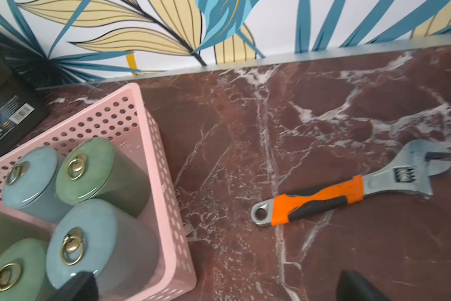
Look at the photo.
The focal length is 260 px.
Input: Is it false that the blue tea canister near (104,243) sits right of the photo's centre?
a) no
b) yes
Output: b
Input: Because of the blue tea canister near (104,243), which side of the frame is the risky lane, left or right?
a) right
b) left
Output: b
